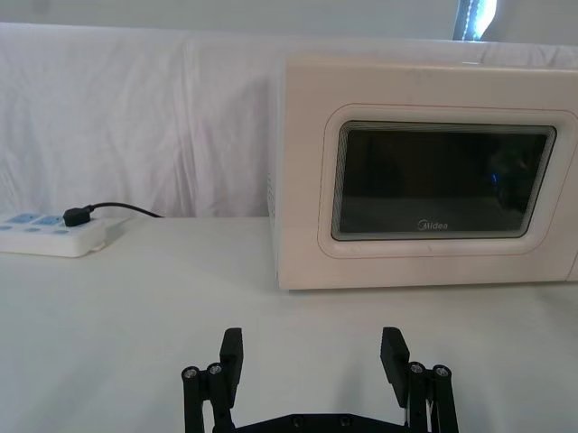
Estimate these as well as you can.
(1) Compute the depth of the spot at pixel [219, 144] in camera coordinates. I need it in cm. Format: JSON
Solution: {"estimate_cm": 65.1}
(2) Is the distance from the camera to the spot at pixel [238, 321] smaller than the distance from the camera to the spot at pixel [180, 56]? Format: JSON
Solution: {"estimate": true}
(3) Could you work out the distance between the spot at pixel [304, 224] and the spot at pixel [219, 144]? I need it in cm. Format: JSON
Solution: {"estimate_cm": 35.3}
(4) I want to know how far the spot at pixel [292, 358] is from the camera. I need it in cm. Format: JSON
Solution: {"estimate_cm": 31.4}
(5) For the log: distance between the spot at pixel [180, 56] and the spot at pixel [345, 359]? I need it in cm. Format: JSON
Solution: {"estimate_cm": 53.2}
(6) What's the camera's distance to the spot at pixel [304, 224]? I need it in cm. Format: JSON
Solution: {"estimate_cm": 36.1}
